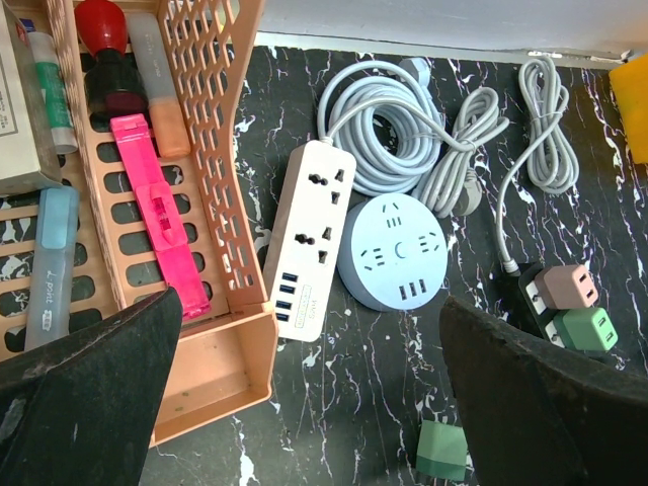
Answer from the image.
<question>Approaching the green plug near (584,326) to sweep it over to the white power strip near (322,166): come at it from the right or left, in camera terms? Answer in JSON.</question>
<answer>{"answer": "right"}</answer>
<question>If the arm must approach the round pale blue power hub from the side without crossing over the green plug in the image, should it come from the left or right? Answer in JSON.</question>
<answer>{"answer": "left"}</answer>
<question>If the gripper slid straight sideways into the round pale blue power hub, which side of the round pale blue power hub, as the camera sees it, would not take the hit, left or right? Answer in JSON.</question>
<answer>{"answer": "right"}</answer>
